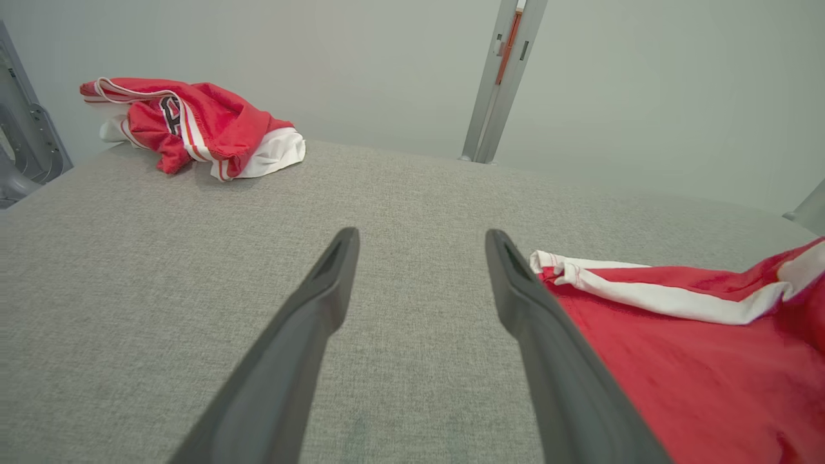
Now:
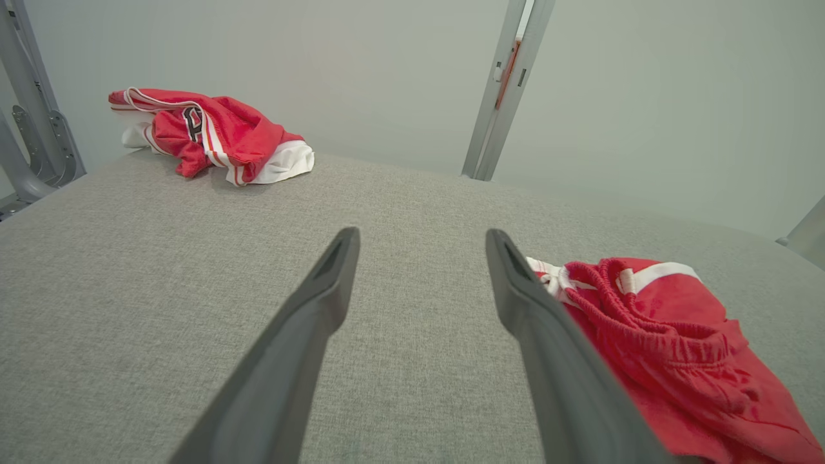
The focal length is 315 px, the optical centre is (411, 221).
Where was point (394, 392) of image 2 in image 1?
[398, 410]
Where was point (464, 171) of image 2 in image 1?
[464, 152]
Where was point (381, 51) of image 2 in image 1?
[374, 26]
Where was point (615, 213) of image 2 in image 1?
[625, 195]
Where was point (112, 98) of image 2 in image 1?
[83, 89]
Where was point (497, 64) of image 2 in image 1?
[498, 37]
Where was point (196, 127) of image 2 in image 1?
[175, 119]
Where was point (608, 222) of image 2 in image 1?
[619, 205]
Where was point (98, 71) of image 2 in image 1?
[75, 60]
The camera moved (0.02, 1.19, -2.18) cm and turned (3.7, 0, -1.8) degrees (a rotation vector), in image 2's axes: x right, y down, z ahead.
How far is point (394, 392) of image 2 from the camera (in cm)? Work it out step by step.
In image 1: (398, 410)
Lens distortion: small
With the camera's turn undone = (398, 410) rotated by (-3.7, 0, 1.8) degrees = (391, 438)
Shift in y = 438 − 392 = 46 px
Pixels from centre = 438 − 221 = 217 px
Depth = (focal length × move down − pixels from centre × move ahead) ÷ shift = (315 × 1.19 − 217 × (-2.18)) ÷ 46 = (374.85 − (-473.06)) ÷ 46 = 847.91 ÷ 46 = 18.4 cm
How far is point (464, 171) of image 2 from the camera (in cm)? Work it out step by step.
In image 1: (464, 152)
Lens distortion: small
With the camera's turn undone = (464, 152) rotated by (-3.7, 0, 1.8) degrees = (465, 175)
Shift in y = 175 − 171 = 4 px, too small to triangulate
Depth by eye ≈ 77.8 cm
